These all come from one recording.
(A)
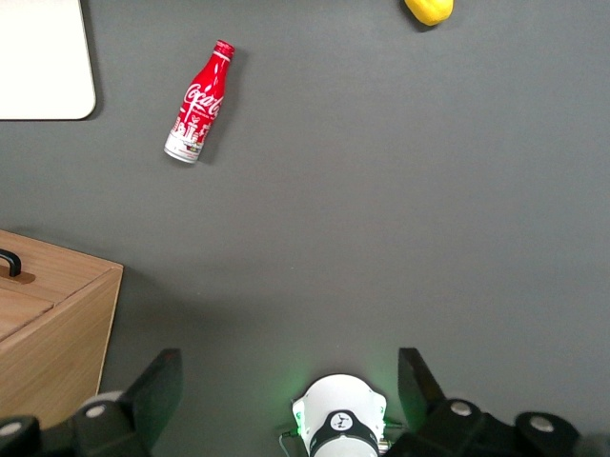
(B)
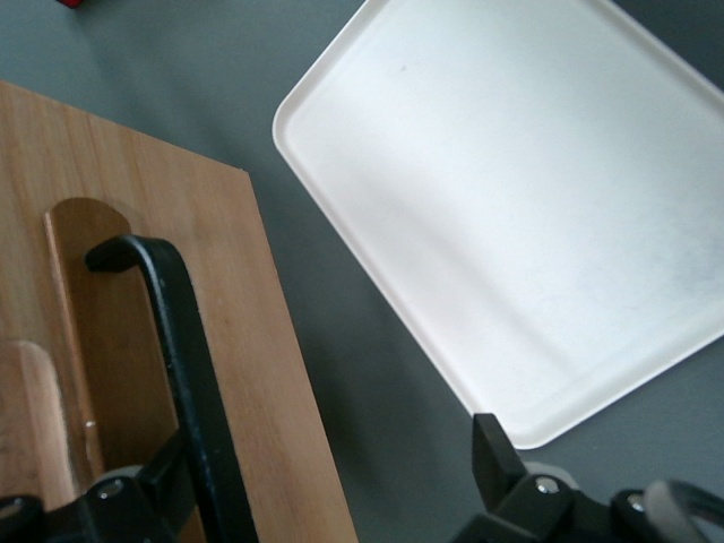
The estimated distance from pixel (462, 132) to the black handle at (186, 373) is 30.9 centimetres.
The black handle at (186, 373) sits 11.6 centimetres from the camera.
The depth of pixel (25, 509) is 9.0 centimetres.
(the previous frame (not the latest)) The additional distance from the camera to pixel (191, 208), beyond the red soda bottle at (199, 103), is 8.7 centimetres.
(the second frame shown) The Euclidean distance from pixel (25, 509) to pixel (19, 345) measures 5.8 centimetres.
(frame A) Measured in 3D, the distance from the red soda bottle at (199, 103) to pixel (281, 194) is 20.0 centimetres.
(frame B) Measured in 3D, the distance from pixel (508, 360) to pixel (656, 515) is 26.8 centimetres.
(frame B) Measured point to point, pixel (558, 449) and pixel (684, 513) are 27.8 centimetres apart.
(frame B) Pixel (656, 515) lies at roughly 8.6 centimetres from the camera.
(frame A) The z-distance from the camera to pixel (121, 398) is 10.7 centimetres.
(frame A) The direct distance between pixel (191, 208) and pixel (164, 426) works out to 56.3 centimetres.
